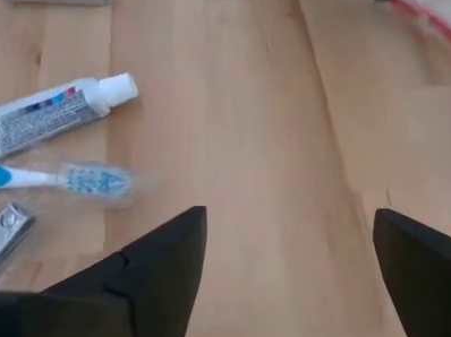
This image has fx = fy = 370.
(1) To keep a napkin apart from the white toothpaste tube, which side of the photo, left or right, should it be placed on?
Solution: Right
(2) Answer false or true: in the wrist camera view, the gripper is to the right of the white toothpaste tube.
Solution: True
